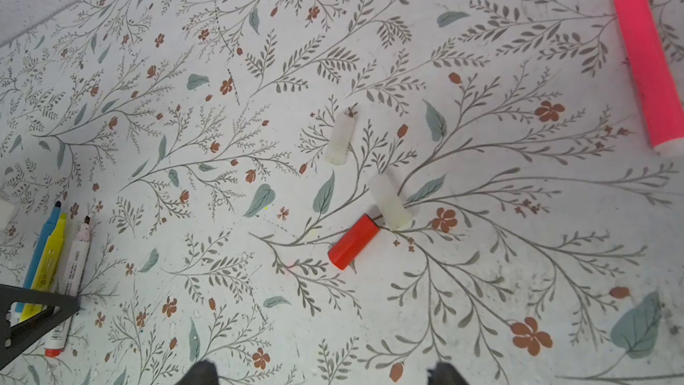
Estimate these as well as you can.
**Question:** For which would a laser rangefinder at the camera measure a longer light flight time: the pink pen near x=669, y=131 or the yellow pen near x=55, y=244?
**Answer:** the yellow pen

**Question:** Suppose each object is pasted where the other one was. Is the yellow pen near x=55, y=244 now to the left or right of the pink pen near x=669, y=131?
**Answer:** right

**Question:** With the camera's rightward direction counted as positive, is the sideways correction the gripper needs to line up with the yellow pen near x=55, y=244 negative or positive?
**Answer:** negative

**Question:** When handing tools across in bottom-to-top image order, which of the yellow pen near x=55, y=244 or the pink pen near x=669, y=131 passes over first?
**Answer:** the yellow pen

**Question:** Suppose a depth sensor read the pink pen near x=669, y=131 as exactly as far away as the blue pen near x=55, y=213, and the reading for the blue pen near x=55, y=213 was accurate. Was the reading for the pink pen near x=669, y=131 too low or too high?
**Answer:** too high

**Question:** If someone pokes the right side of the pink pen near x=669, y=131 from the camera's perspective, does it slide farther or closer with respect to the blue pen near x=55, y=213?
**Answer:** closer

